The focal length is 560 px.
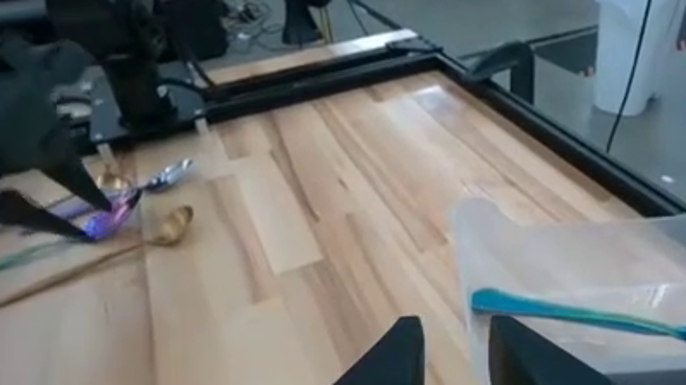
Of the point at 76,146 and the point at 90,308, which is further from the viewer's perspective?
the point at 76,146

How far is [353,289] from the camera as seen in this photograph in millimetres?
412

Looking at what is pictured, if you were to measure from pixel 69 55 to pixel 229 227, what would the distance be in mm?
178

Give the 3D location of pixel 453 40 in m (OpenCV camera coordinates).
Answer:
(0.647, -0.879, 3.256)

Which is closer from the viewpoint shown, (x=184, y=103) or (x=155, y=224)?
(x=155, y=224)

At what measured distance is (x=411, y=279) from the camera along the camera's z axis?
41.2cm

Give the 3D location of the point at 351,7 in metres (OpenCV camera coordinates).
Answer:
(0.069, -1.160, 3.637)

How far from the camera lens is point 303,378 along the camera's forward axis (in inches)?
13.72

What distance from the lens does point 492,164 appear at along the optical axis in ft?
1.761

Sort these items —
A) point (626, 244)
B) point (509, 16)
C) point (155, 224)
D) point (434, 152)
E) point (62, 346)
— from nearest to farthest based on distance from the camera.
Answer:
point (626, 244)
point (62, 346)
point (155, 224)
point (434, 152)
point (509, 16)

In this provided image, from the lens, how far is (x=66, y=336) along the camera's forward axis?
0.415 metres

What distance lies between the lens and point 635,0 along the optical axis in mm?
1989

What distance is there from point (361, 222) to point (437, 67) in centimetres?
34.6

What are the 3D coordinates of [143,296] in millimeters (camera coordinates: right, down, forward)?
(-151, 81, 442)

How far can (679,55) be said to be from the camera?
2.708 metres

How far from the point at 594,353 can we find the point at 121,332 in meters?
0.325

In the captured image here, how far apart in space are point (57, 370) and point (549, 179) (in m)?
0.420

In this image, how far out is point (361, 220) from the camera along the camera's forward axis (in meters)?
0.485

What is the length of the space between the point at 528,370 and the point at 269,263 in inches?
15.10

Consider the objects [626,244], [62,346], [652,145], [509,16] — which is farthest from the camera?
[509,16]

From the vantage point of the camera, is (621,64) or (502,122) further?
(621,64)

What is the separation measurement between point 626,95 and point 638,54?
0.723 ft

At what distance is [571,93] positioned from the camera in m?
2.498
